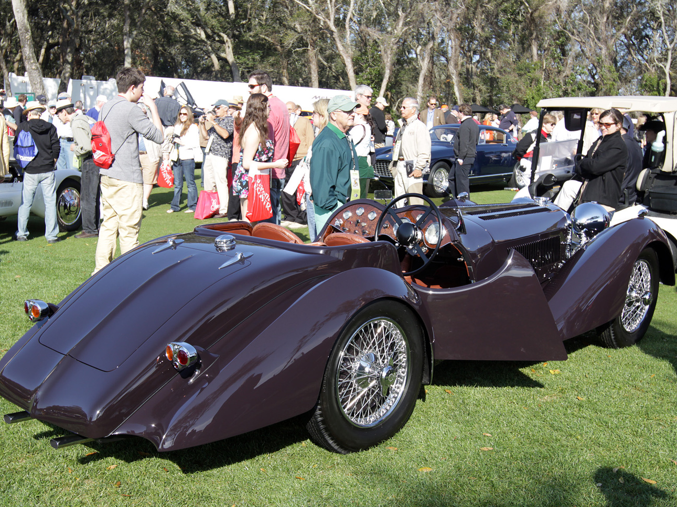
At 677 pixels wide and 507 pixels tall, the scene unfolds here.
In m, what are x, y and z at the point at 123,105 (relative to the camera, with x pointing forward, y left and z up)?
(5.90, 2.14, 1.48)

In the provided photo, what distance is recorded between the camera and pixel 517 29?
4456cm

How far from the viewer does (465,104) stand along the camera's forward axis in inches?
459

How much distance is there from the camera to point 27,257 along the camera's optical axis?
24.6 feet

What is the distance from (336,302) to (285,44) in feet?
142

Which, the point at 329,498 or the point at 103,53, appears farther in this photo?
the point at 103,53

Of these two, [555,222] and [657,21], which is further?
[657,21]

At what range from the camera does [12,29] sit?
137ft

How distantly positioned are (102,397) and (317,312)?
1.04 m

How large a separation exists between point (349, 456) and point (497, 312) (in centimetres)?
125

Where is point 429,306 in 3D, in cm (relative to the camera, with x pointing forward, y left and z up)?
(345, -52, -30)

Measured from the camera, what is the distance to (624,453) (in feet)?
10.8

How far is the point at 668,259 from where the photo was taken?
5.20 metres

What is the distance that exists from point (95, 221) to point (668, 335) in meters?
7.58

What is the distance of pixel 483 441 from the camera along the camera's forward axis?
3.40 m

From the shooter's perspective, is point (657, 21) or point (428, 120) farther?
point (657, 21)

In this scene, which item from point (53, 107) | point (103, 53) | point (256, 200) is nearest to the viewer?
point (256, 200)

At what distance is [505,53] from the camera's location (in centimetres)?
4442

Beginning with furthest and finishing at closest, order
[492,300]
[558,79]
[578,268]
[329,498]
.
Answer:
[558,79], [578,268], [492,300], [329,498]

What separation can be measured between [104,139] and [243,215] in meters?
1.75

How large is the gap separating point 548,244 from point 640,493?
240 cm

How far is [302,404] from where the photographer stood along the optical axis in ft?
9.17

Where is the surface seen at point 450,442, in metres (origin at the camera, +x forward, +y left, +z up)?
(3.36, -0.62, -1.05)
